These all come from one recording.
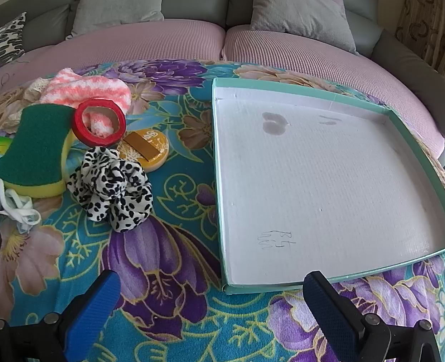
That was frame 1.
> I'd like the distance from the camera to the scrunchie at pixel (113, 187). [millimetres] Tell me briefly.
Roughly 129 mm from the viewpoint.
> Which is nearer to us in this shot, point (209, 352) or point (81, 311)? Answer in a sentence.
Point (81, 311) is nearer the lens.
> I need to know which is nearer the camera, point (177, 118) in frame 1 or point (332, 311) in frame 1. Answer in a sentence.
Point (332, 311) in frame 1 is closest.
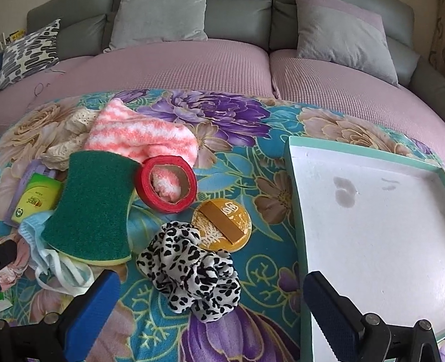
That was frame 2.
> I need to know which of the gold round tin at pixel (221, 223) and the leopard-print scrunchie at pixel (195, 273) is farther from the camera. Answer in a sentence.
The gold round tin lies farther out.
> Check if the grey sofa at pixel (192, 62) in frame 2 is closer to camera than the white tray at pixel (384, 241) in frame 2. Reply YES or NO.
NO
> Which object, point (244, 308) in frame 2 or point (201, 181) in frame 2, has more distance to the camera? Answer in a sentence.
Point (201, 181) in frame 2 is farther.
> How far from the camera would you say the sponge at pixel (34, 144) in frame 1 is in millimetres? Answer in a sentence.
It's roughly 146 mm from the lens.
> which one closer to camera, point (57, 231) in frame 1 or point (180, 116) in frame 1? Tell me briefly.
Point (57, 231) in frame 1.
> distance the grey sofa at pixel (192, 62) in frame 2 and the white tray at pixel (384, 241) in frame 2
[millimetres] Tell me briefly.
Around 533 mm, point to point.
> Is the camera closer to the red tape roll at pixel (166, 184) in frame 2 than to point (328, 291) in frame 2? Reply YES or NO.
NO
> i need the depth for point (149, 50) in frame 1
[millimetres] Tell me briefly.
Roughly 412 mm.
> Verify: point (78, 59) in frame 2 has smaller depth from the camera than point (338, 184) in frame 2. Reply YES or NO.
NO
